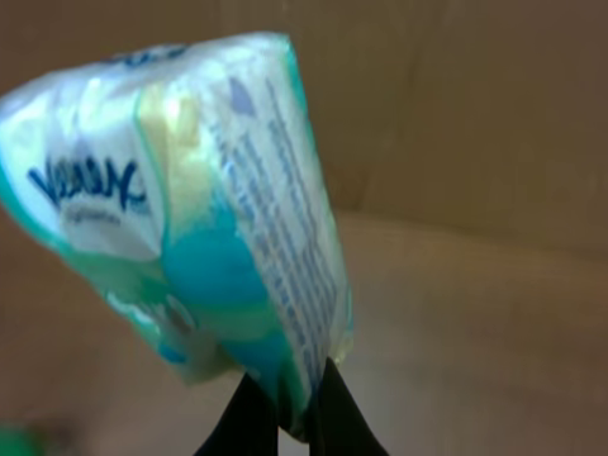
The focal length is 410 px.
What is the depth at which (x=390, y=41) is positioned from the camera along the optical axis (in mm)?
276

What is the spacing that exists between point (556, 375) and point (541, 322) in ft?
0.170

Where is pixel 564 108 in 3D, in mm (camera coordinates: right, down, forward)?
(193, -89, 304)

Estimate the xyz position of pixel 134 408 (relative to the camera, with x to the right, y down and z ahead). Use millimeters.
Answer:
(-140, 150, 337)

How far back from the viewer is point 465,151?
35.4cm

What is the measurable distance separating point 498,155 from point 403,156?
0.261ft

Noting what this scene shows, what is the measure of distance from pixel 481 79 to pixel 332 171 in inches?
6.16

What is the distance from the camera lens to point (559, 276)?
446mm

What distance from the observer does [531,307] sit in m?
0.424

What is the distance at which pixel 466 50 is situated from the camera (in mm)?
274

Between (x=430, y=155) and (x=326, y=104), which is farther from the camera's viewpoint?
(x=430, y=155)

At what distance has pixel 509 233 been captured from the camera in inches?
17.77

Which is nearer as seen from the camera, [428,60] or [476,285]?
[428,60]

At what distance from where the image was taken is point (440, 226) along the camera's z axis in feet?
1.491

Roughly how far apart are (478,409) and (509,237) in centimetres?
19.0

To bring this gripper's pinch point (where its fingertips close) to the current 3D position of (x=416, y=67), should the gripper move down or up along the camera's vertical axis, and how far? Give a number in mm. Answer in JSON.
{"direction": "up", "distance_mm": 148}

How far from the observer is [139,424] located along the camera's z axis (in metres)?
0.332

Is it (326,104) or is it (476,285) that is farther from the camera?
(476,285)

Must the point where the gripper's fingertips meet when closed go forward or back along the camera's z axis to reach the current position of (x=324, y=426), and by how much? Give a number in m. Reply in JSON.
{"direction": "back", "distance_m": 0.031}

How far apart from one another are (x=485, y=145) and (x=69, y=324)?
39.6 cm

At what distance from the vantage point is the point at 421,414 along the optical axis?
1.180ft

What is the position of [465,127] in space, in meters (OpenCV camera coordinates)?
(0.130, -0.081, 0.332)

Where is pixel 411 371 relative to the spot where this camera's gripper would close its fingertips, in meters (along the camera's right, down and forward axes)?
(0.099, 0.097, 0.283)

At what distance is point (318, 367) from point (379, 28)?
9.85 inches

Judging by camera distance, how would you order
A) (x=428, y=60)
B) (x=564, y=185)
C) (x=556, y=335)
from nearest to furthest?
(x=428, y=60) → (x=564, y=185) → (x=556, y=335)

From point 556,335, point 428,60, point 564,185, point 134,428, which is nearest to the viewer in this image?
point 428,60

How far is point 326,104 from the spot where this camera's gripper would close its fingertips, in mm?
272
